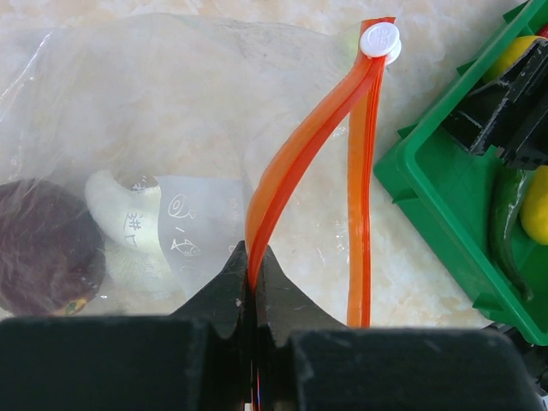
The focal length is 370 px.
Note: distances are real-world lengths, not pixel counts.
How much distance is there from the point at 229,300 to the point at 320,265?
0.873ft

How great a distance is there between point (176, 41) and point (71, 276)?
0.209 m

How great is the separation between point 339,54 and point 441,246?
221 millimetres

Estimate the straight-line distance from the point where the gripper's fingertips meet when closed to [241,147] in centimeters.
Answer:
19.1

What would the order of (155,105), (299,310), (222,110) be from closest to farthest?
(299,310), (155,105), (222,110)

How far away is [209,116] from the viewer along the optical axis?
0.317 meters

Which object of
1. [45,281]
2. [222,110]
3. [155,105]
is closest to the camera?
[45,281]

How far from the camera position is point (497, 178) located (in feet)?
1.474

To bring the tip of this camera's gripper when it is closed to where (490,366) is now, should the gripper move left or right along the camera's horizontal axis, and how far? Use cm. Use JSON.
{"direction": "right", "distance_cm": 2.7}

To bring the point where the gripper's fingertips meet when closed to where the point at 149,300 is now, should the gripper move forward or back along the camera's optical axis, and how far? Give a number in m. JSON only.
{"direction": "forward", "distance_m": 0.125}

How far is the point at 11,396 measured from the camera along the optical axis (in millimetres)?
29

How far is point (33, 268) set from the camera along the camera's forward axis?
0.215 m

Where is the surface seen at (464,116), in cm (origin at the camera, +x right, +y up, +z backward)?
(18.3, 8.6, -36.4)

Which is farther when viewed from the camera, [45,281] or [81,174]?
[81,174]

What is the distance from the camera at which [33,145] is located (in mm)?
259

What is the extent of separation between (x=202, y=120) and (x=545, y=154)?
0.987 feet

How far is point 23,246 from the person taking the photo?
215mm

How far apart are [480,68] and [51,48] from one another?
37.9cm

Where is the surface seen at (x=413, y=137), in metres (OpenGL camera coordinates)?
(0.119, 0.059, -0.324)

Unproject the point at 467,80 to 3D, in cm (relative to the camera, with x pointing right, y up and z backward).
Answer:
(18.2, 11.8, -35.6)

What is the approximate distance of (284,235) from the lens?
1.096ft

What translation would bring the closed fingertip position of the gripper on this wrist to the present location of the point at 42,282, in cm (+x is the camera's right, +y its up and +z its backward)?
(-13.3, -2.8, -6.8)

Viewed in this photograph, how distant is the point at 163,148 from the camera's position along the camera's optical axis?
298mm

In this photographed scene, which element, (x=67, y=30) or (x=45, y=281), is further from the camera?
(x=67, y=30)

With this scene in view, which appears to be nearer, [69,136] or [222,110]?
[69,136]

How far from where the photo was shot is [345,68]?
1.252 feet

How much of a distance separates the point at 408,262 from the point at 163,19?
0.329 metres
